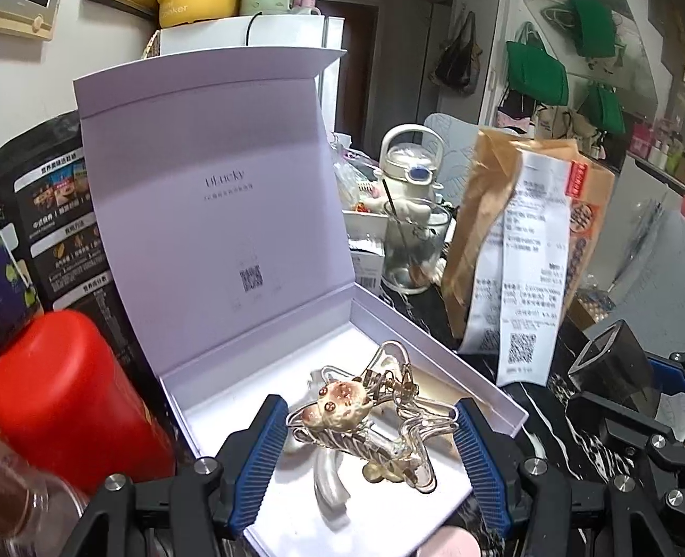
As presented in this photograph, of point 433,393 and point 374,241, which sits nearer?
point 433,393

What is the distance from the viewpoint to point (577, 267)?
0.994ft

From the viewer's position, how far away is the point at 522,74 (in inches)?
51.28

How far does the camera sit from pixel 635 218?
1.08 m

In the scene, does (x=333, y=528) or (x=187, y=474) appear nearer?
(x=187, y=474)

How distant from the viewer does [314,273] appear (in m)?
0.32

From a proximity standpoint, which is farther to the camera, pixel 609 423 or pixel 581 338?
pixel 581 338

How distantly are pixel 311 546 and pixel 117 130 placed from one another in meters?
0.34

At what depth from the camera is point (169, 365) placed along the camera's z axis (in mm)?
236

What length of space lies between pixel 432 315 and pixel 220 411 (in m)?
0.27

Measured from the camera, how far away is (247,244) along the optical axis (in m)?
0.27

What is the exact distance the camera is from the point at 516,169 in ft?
0.84

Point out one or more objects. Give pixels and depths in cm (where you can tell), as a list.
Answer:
- cream bear ornament (347,408): 9.5 cm
- glass cup (413,246)
- white gift box (480,381): 25.1 cm
- pink round compact (447,555): 15.7 cm
- red canister (70,397)

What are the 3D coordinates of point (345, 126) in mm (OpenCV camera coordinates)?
(5, -1797, 3564)

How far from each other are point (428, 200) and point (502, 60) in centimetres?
167.7

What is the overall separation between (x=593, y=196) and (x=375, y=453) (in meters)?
0.34

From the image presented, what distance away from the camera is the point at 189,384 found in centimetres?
25.3

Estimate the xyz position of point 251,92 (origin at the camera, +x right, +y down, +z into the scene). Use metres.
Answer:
(-0.083, -0.167, 0.250)
